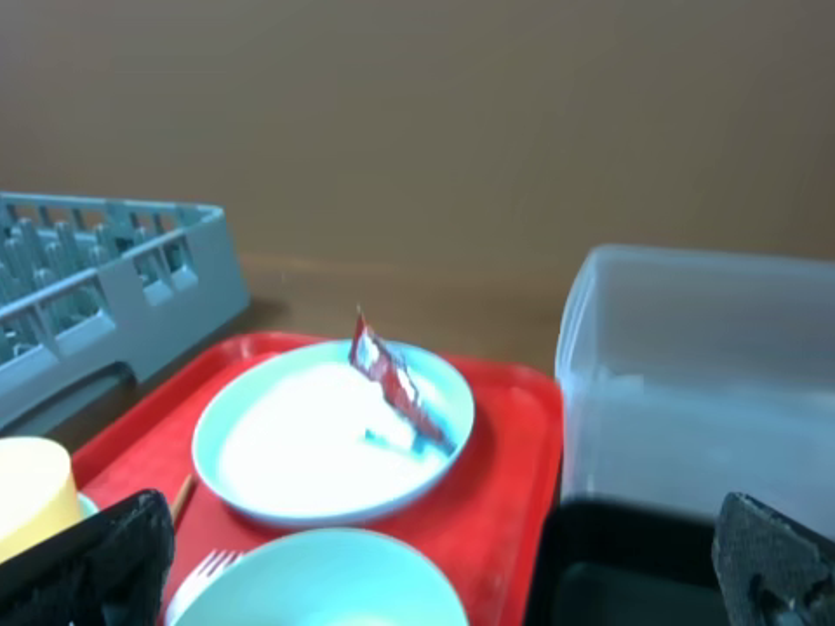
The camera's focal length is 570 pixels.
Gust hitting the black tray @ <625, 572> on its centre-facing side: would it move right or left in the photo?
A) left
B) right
B)
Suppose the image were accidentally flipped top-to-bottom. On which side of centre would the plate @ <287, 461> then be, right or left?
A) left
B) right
A)
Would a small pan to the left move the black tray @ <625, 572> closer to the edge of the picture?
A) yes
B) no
A)
